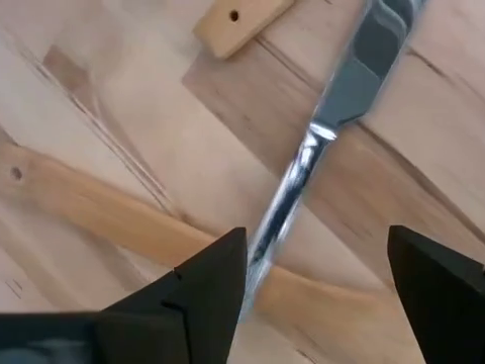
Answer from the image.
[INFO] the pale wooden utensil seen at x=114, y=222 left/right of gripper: Left.
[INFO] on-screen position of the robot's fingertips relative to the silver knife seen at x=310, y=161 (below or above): Below.
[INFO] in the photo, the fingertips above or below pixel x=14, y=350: Above.
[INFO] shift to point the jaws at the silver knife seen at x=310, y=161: Left: 0.002 m and up: 0.016 m.
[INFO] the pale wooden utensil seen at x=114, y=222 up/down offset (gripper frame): Down: 0.022 m.
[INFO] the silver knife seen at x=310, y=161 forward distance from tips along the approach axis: 0.037 m.
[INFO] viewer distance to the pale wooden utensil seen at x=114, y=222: 0.166 m.
